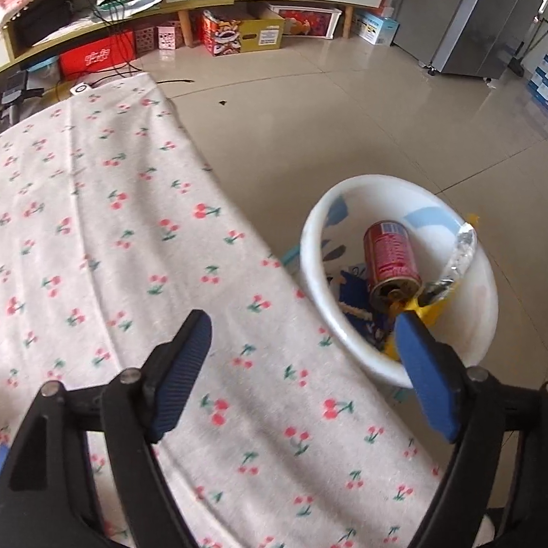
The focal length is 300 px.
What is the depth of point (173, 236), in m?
0.181
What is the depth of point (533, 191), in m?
0.918
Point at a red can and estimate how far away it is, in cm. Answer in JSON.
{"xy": [391, 269], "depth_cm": 25.1}
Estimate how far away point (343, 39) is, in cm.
120.0
